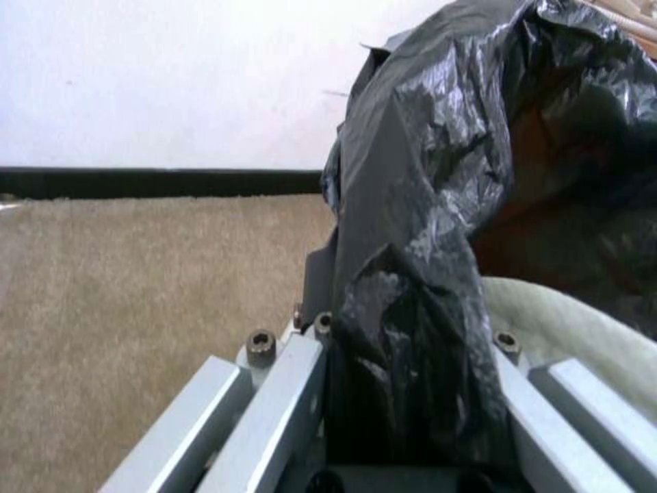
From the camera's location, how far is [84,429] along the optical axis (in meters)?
0.403

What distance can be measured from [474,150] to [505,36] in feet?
0.132

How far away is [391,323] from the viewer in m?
0.081

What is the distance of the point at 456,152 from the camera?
0.342 ft

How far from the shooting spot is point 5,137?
0.536m

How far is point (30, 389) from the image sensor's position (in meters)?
0.413

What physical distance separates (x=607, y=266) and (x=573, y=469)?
0.168 m

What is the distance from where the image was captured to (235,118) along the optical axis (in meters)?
0.662

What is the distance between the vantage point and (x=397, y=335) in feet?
0.264

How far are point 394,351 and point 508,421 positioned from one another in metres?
0.026

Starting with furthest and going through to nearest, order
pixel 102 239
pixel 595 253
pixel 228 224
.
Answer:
pixel 228 224
pixel 102 239
pixel 595 253

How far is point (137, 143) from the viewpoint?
619 millimetres

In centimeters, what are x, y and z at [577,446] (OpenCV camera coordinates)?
(4.8, 2.9, 6.2)

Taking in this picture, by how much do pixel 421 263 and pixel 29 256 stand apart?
0.666 metres

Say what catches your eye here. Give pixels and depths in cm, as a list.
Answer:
- black bag [417,206]: 8.3 cm

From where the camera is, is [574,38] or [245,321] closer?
[574,38]

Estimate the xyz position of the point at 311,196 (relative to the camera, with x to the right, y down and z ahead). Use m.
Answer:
(-0.040, -0.091, 0.824)

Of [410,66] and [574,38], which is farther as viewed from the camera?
[574,38]
